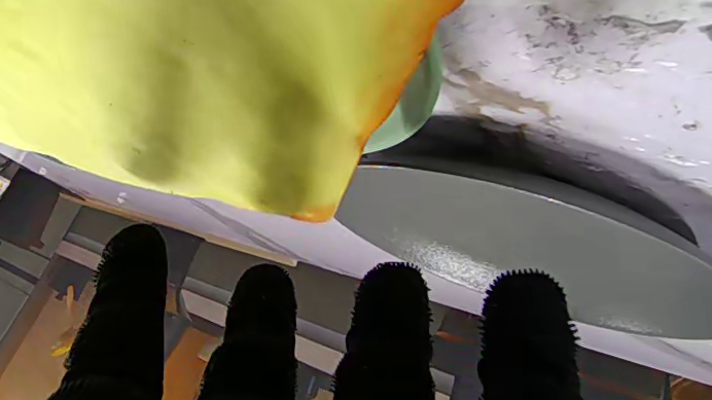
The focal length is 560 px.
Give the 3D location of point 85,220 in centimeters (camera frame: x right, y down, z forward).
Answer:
(-50.0, 4.1, 97.4)

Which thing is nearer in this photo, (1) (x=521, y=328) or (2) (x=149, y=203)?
(1) (x=521, y=328)

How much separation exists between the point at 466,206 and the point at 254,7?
7.81 inches

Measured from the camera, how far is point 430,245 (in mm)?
331

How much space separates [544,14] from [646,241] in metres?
0.111

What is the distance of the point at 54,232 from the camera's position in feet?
3.282

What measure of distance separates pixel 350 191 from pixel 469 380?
0.319 m

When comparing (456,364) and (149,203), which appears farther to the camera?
(149,203)

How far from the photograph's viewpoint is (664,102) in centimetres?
16.8

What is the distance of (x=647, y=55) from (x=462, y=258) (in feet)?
0.645

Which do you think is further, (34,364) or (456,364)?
(34,364)

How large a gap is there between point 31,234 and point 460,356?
0.870m

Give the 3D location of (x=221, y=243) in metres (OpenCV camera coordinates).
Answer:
(-0.190, 0.061, 0.778)

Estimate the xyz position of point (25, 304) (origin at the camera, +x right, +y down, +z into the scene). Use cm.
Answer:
(-60.4, 19.6, 94.6)

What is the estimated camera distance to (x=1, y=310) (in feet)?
3.171

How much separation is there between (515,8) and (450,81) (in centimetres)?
4.5

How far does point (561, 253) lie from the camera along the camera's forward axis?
28.2cm

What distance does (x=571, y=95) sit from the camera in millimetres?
178

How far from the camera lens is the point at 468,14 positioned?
0.517 feet

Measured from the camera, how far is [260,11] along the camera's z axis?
9.5cm

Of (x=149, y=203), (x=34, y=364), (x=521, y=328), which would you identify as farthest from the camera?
(x=34, y=364)

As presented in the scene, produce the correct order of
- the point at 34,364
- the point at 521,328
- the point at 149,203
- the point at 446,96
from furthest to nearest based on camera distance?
the point at 34,364 → the point at 149,203 → the point at 446,96 → the point at 521,328

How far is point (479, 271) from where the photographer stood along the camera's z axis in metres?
0.345
